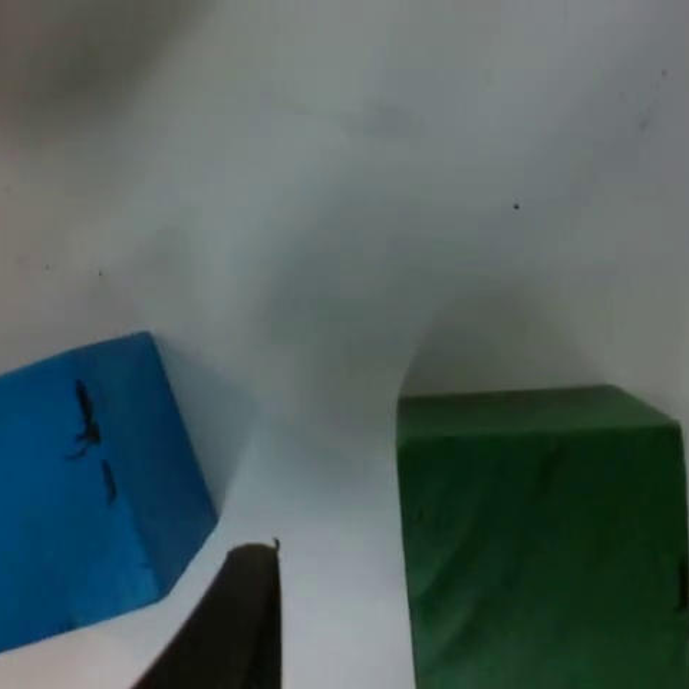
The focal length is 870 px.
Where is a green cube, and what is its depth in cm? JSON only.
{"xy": [540, 538], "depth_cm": 15.6}
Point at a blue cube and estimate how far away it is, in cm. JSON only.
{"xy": [32, 495], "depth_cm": 16.6}
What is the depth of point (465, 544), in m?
0.157
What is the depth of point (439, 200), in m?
0.203
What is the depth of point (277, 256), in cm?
20.7
